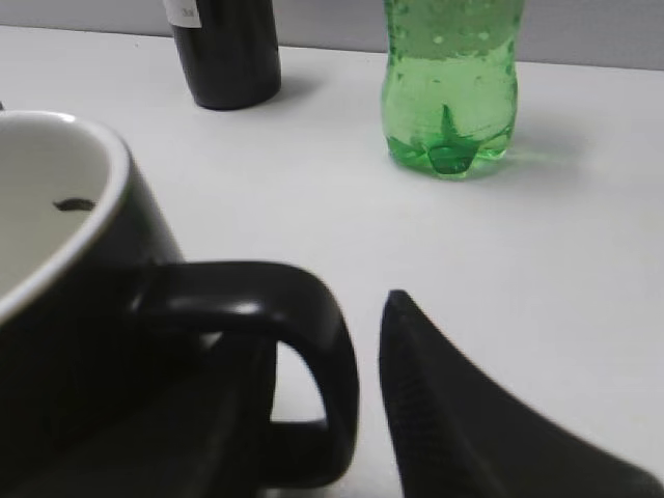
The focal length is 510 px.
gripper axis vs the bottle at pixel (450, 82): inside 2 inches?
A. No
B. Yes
A. No

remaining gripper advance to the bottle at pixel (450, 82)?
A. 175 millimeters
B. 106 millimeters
B. 106 millimeters

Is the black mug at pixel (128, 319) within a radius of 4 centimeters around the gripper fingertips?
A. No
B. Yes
A. No

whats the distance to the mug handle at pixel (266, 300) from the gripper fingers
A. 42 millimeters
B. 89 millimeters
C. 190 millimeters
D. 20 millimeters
A. 42 millimeters

